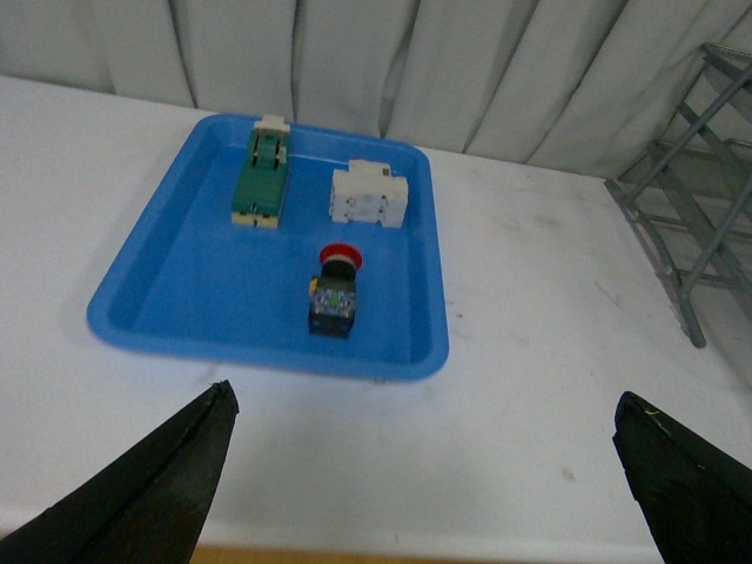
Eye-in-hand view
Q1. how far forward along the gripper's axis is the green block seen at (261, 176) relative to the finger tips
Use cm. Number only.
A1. 37.5

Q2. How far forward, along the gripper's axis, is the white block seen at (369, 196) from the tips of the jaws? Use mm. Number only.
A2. 368

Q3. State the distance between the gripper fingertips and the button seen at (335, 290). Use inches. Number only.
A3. 10.9

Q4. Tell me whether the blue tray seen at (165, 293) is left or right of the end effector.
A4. left

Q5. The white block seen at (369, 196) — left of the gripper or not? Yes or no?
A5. yes

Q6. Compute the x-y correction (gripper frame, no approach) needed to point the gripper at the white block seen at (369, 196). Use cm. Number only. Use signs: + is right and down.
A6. -1.4, 8.3

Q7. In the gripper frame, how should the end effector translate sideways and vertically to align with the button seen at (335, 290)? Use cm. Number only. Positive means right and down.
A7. -4.0, 11.9

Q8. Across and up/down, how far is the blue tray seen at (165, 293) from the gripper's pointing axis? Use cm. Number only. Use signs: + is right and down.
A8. -18.0, 12.5

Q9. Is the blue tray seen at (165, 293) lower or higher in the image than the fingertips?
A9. higher

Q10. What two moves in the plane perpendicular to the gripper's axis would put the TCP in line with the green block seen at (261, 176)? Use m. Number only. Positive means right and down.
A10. -0.120, 0.065

